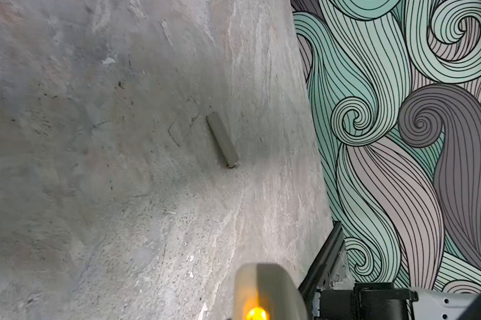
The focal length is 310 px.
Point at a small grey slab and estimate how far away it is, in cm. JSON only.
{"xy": [223, 140], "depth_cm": 33.7}
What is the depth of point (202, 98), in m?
0.323
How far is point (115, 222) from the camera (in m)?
0.206
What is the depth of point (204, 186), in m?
0.300
